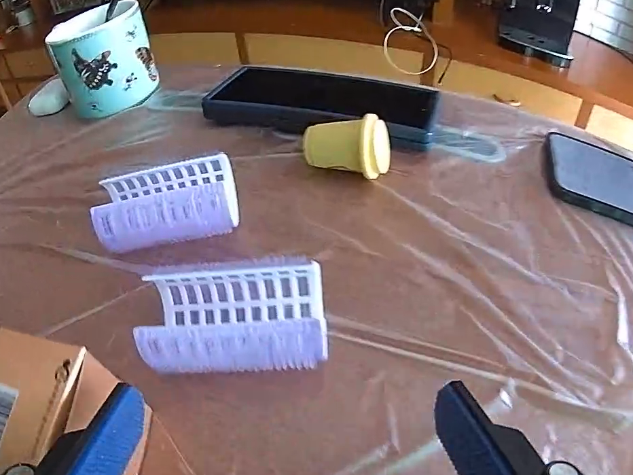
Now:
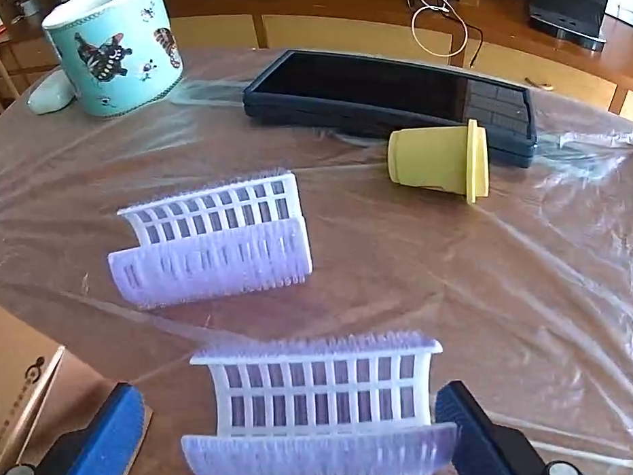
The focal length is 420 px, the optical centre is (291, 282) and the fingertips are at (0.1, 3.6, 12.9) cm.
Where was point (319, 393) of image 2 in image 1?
[238, 307]
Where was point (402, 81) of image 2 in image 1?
[327, 88]
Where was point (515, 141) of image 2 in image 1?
[411, 131]
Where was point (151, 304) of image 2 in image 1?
[120, 249]
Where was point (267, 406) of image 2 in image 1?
[201, 316]
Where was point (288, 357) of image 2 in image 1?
[211, 274]
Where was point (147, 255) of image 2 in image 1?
[118, 208]
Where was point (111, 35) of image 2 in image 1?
[100, 52]
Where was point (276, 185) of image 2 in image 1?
[214, 164]
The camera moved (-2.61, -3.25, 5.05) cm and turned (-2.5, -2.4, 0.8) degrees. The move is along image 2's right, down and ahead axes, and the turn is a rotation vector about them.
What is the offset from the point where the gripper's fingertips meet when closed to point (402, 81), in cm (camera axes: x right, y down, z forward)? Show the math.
In image 1: (327, 88)
Lens distortion: too large to triangulate
Depth by eye: about 20.7 cm
Right of the camera: about 6.1 cm
Down from the camera: about -11.1 cm
Offset = (right, down, depth) - fingertips = (6.1, -11.1, 20.7) - (0.1, 3.6, 12.9) = (6.0, -14.7, 7.8) cm
Between the fingers? no
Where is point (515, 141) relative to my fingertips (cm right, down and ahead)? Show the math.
In image 1: (411, 131)
Lens distortion: too large to triangulate
Depth by eye: about 16.8 cm
Right of the camera: about 10.4 cm
Down from the camera: about -6.6 cm
Offset = (right, down, depth) - fingertips = (10.4, -6.6, 16.8) - (0.1, 3.6, 12.9) = (10.3, -10.2, 3.9) cm
Between the fingers? no
